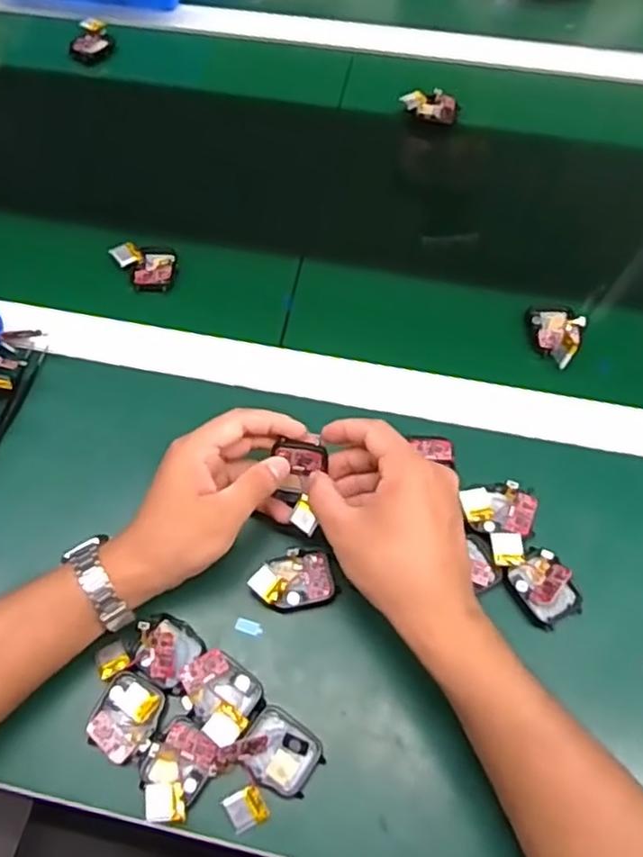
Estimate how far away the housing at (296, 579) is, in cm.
45.0
